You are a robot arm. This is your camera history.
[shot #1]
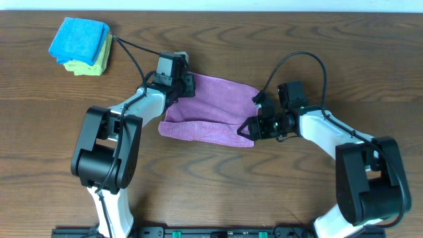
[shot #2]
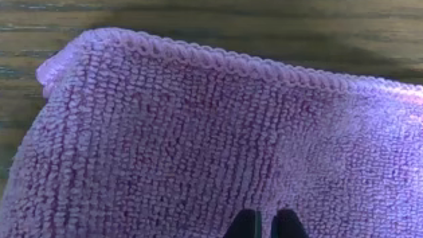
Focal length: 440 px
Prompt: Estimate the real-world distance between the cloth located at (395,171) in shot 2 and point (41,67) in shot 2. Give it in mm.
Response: Around 98 mm.

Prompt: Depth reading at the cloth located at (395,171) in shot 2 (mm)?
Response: Around 121 mm.

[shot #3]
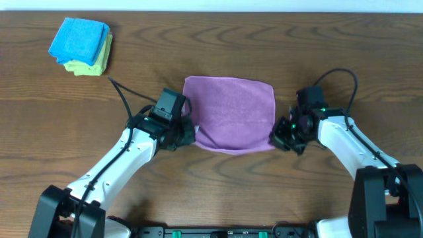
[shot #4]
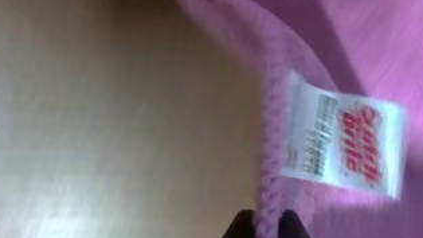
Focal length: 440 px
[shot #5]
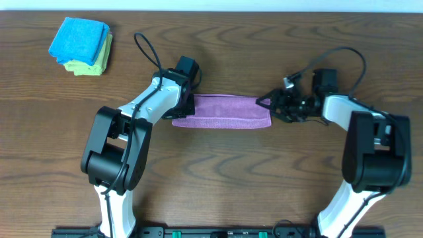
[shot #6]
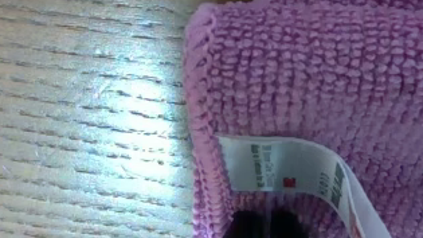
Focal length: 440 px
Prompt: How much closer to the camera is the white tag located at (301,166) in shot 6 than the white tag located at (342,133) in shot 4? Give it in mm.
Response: 88 mm.

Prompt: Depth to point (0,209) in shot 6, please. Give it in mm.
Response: Around 108 mm.

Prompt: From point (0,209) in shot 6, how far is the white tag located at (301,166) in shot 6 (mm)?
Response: Around 72 mm.

